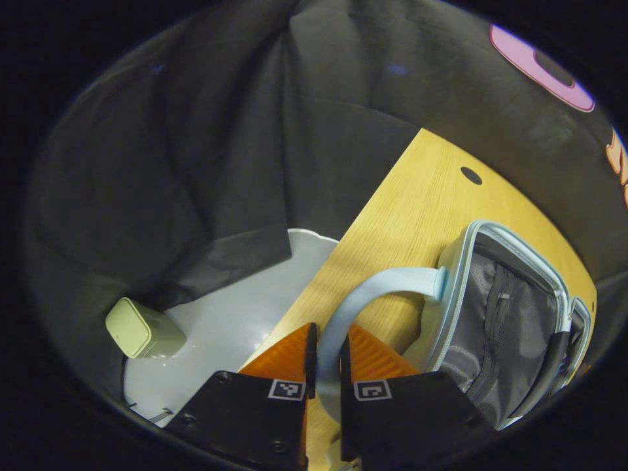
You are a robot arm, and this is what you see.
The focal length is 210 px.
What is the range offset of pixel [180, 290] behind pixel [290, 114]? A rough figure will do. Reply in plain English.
About 11 cm further away.
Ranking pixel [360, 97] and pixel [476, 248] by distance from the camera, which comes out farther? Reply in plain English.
Looks like pixel [360, 97].
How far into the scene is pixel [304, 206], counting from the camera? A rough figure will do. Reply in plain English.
Its depth is about 76 cm.
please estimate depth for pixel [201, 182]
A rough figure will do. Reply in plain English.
The depth is 45 cm.
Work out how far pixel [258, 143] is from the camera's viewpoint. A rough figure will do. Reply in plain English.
The camera is 46 cm from pixel [258, 143].
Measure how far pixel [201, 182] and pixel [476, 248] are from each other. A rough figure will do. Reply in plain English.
Approximately 55 cm.
